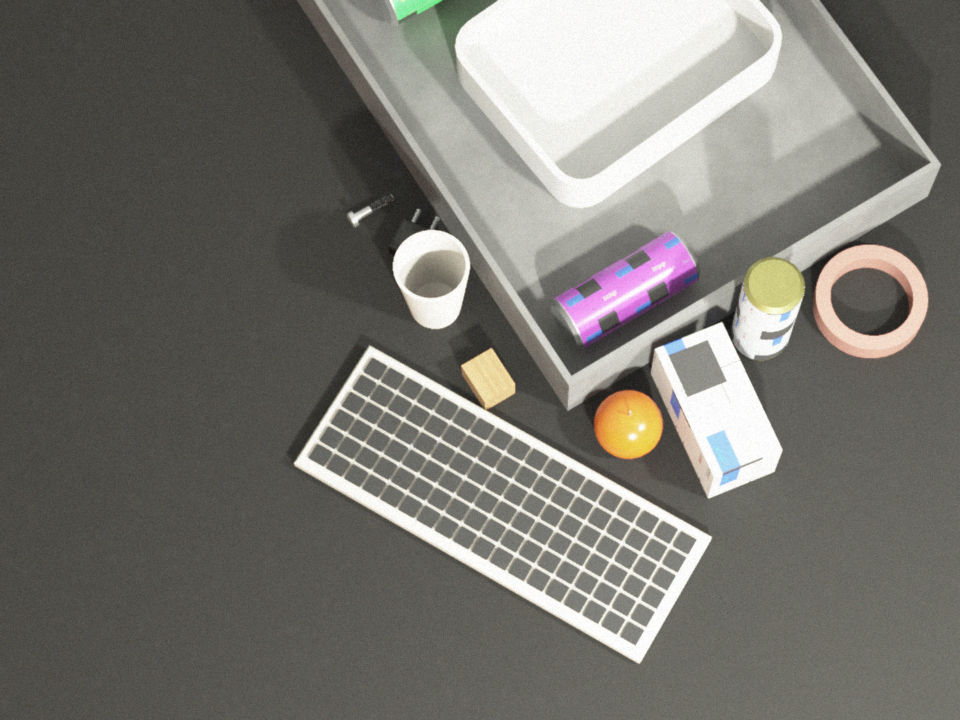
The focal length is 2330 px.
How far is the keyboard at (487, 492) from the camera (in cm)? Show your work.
Physical size ≈ 35.8 cm
Edges: (332, 403), (675, 600)
Apparent size = √((675 - 332)² + (600 - 403)²) = 396 px
Distance from the camera = focal length · physical size / apparent size = 2330 · 35.8 / 396 = 210.6 cm
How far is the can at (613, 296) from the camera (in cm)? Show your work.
Physical size ≈ 13.8 cm
Edges: (560, 328), (691, 251)
Apparent size = √((691 - 560)² + (328 - 251)²) = 152 px
Distance from the camera = focal length · physical size / apparent size = 2330 · 13.8 / 152 = 211.5 cm
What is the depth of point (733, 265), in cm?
216.5
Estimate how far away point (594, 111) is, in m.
2.21
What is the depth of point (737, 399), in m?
2.05
